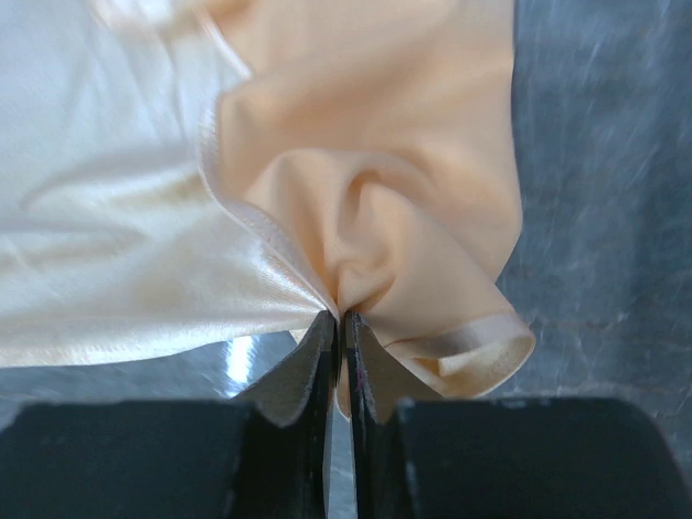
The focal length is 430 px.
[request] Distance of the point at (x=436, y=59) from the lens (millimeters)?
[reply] approximately 231 mm
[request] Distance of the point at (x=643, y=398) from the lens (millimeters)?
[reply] approximately 234 mm
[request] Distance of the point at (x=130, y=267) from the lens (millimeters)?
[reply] approximately 259 mm
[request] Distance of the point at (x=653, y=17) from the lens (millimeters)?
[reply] approximately 218 mm
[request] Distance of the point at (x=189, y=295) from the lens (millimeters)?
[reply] approximately 256 mm
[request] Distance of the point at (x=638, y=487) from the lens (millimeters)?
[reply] approximately 30 mm
